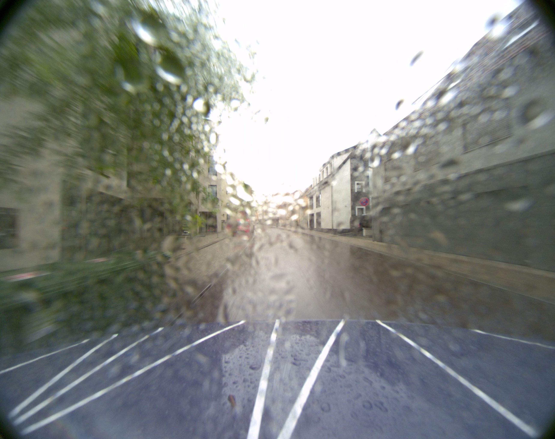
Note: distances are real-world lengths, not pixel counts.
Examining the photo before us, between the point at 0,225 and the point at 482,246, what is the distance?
13359 millimetres

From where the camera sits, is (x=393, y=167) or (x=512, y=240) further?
(x=393, y=167)

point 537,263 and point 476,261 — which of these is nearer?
point 537,263

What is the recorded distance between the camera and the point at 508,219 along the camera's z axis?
235 inches

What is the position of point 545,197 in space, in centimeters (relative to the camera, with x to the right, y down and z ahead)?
(698, -62, 510)

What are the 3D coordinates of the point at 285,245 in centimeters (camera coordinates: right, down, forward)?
(47, 157, 1297)

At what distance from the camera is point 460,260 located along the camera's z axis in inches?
287

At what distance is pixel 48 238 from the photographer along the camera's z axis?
5.53 metres

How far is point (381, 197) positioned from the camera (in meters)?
12.2

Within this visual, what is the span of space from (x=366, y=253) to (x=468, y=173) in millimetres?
4891

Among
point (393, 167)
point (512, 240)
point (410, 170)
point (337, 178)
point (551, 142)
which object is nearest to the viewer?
point (551, 142)

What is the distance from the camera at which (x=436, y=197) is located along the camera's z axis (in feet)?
27.3

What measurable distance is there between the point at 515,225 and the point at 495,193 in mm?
1081

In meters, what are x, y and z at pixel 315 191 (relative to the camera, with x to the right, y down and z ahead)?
(5.11, -4.14, 27.25)

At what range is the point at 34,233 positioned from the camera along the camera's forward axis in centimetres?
514

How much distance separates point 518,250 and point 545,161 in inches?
98.7

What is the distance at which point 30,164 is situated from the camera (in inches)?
197

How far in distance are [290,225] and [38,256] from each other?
42050mm

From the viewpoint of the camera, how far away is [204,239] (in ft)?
52.2

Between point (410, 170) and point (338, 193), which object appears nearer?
point (410, 170)

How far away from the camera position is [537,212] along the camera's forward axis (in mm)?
5246

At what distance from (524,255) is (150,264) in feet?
30.9

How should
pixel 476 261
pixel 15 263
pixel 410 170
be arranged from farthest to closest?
pixel 410 170 > pixel 476 261 > pixel 15 263
